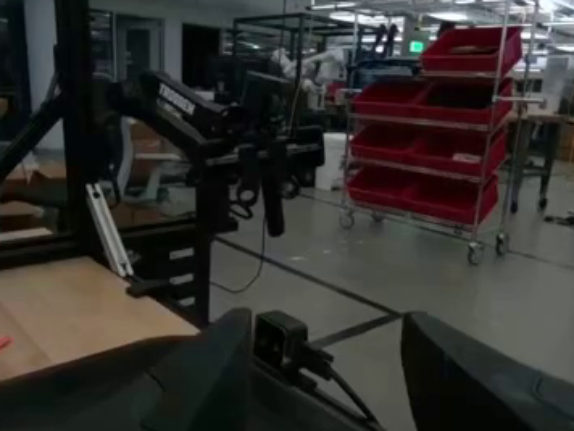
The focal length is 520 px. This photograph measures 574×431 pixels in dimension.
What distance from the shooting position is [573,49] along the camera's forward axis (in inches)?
193.89

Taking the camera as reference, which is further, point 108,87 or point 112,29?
point 112,29

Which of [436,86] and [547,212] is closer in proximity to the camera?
[436,86]

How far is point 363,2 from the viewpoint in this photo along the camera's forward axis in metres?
5.317

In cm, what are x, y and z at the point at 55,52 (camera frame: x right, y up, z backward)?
(-31.1, 21.8, -71.4)

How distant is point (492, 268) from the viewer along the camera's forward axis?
128.50 inches

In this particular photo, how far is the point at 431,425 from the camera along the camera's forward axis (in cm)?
9.0

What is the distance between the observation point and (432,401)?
8.9 centimetres

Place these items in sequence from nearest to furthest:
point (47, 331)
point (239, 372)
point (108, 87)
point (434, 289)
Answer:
1. point (239, 372)
2. point (47, 331)
3. point (108, 87)
4. point (434, 289)

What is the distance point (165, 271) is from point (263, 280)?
2141 millimetres

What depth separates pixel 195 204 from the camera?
940 millimetres

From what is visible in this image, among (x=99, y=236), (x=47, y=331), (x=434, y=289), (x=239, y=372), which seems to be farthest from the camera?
(x=434, y=289)

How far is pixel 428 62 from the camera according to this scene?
3.235 meters

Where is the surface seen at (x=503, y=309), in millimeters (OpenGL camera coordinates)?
(1110, -480, -2637)

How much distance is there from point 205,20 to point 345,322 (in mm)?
3953

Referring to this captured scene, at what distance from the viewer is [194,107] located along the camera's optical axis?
91.7cm

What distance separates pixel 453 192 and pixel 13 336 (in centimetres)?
302.9

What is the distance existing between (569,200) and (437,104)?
190.3 centimetres

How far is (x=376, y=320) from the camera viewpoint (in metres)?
2.511

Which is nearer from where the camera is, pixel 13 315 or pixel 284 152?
pixel 13 315

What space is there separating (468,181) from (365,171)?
2.543 feet

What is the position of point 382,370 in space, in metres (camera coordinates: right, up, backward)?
(0.386, -0.625, -2.069)

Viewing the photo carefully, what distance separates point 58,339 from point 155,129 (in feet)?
1.772
